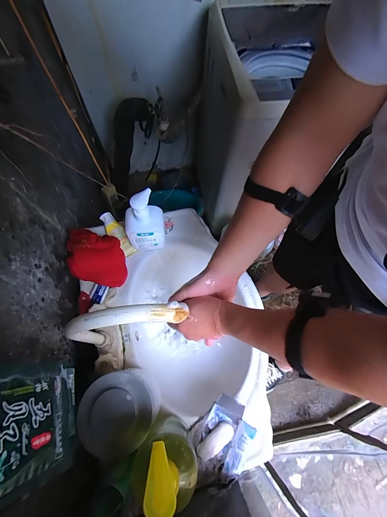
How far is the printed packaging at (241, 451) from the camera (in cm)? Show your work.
Edge pixels: (249, 424), (228, 476)
Physical span: about 10.7 cm
Span in the image = sqrt((249 - 228)^2 + (476 - 424)^2) = 56 px
Focal length: about 240 px
Distance = focal length * physical span / span in the image = 240 * 10.7 / 56 = 45.9 cm
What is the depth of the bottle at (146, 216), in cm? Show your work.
Edge pixels: (146, 189), (150, 250)
Physical span: about 13.5 cm
Span in the image = sqrt((150 - 146)^2 + (250 - 189)^2) = 61 px
Distance = focal length * physical span / span in the image = 240 * 13.5 / 61 = 53.1 cm
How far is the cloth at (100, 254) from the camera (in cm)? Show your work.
Edge pixels: (66, 259), (126, 259)
Physical span: about 13.9 cm
Span in the image = 126 - 66 = 60 px
Distance = focal length * physical span / span in the image = 240 * 13.9 / 60 = 55.6 cm
